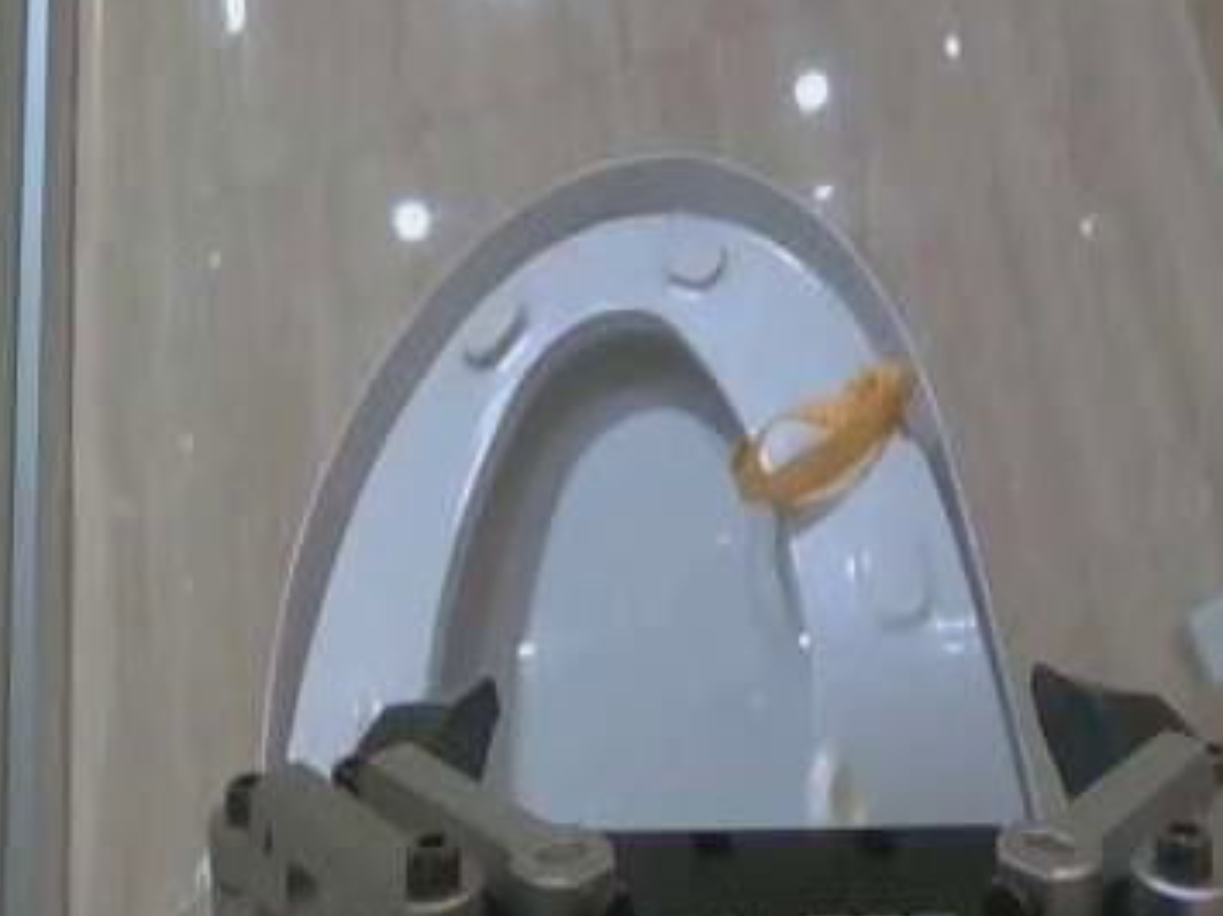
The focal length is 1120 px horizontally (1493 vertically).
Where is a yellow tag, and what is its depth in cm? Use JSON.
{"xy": [866, 411], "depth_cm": 56.2}
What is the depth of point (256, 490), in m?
0.989
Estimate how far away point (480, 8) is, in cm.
108.1
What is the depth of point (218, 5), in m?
1.139
